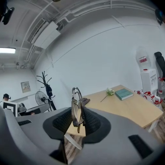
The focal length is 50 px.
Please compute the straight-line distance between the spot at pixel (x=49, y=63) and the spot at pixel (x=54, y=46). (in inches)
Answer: Around 31.9 in
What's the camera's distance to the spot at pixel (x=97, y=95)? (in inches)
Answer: Around 42.0 in
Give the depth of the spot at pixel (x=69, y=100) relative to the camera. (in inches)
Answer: Around 67.4 in
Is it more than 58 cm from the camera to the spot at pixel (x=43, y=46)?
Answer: Yes
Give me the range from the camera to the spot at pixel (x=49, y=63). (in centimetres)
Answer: Around 185.0 cm
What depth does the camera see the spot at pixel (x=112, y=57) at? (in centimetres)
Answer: Around 110.7 cm
